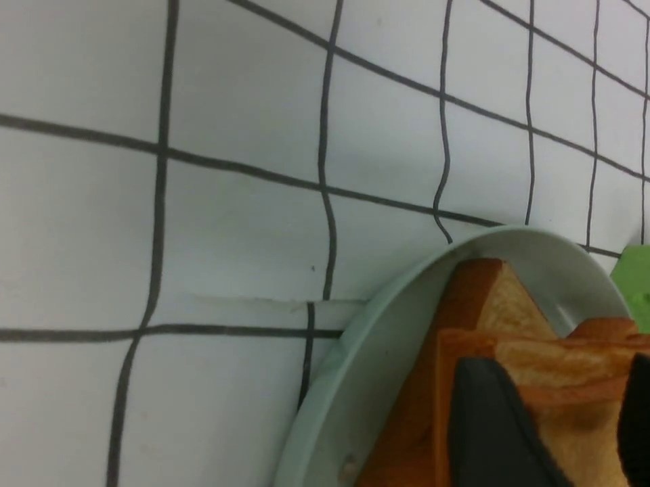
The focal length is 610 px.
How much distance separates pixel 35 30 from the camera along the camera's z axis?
0.125 m

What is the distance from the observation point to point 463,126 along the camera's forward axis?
212mm

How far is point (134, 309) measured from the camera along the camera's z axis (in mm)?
135

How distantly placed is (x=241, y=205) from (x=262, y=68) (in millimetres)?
37

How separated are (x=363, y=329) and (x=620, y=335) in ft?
0.325

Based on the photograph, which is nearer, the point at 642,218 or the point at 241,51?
the point at 241,51

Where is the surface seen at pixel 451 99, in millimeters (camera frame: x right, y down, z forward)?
(43, -49, 209)

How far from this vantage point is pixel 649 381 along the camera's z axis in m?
0.108

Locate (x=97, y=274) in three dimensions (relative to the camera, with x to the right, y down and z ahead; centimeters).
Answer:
(-4.8, 0.7, 13.1)

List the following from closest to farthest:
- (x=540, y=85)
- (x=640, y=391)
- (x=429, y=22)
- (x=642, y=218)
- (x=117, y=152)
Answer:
(x=640, y=391) → (x=117, y=152) → (x=429, y=22) → (x=540, y=85) → (x=642, y=218)

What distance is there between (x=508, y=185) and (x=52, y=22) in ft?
0.530

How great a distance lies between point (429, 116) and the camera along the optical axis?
0.660 feet

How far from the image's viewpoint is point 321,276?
170 millimetres

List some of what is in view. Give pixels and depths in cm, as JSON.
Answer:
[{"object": "sage-green plate", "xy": [378, 352], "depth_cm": 17.4}]

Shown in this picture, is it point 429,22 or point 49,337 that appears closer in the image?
point 49,337

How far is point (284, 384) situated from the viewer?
0.161 meters

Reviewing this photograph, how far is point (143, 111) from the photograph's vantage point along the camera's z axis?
13.9 centimetres

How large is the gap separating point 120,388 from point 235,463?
0.037m
